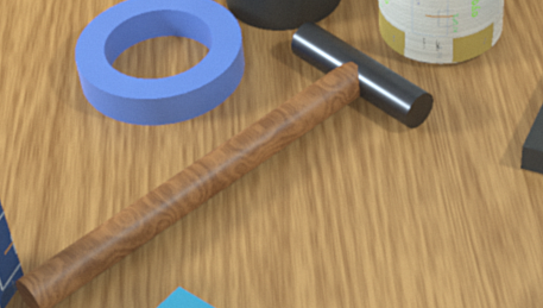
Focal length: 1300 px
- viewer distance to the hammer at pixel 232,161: 32.0 inches
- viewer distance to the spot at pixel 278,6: 36.4 inches
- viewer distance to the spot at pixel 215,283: 30.4 inches
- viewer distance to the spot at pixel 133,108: 34.2 inches
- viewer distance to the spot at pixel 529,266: 30.0 inches
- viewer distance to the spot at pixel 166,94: 33.9 inches
